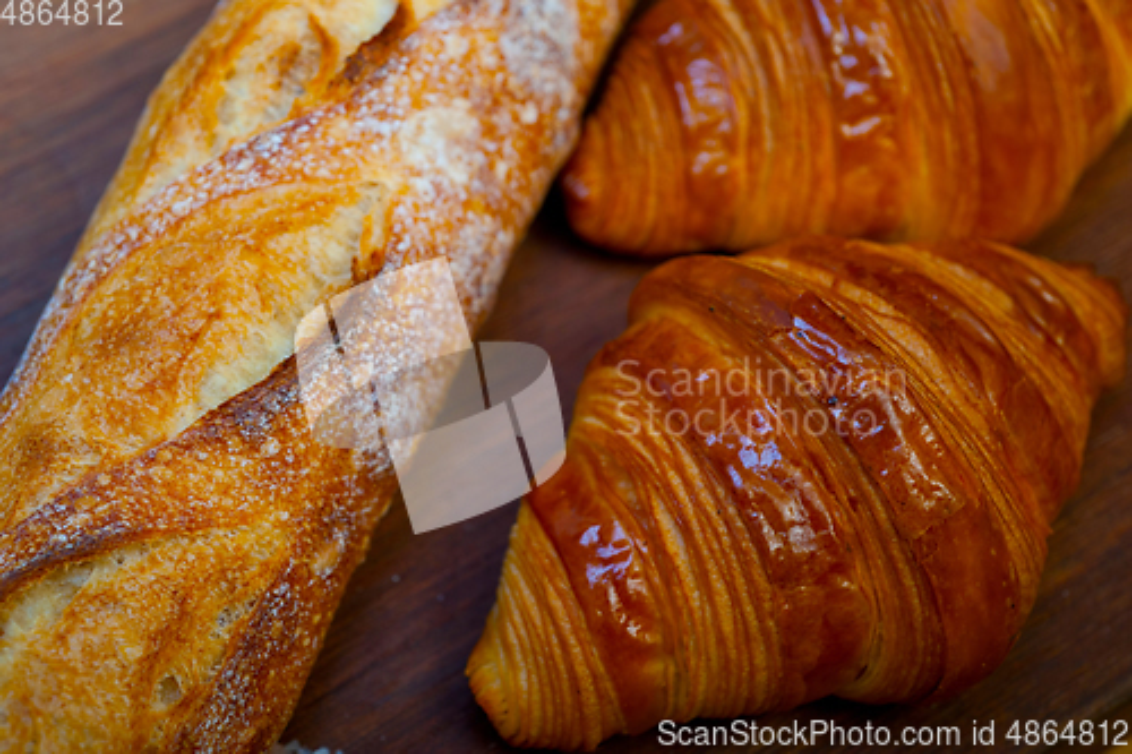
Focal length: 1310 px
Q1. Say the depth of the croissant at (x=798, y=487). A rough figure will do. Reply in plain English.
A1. 23 cm from the camera.

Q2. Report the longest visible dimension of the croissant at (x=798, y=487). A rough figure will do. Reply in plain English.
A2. Looks like 14 cm.

